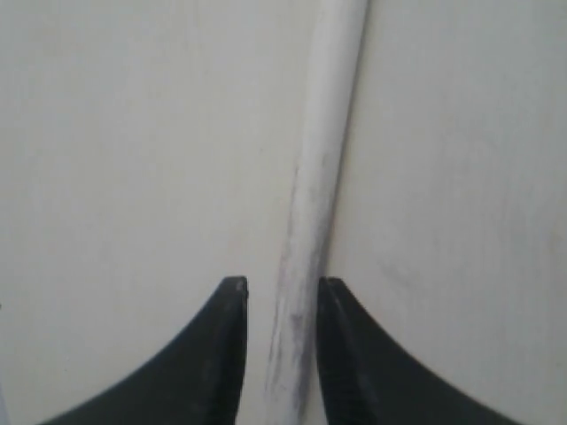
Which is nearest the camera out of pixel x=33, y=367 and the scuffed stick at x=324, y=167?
the scuffed stick at x=324, y=167

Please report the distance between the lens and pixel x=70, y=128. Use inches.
7.4 inches

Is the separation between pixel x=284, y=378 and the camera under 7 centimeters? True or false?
false

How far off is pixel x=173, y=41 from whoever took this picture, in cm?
16.1 centimeters

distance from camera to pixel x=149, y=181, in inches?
7.0 inches

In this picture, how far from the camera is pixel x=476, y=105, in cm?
12.6 centimeters

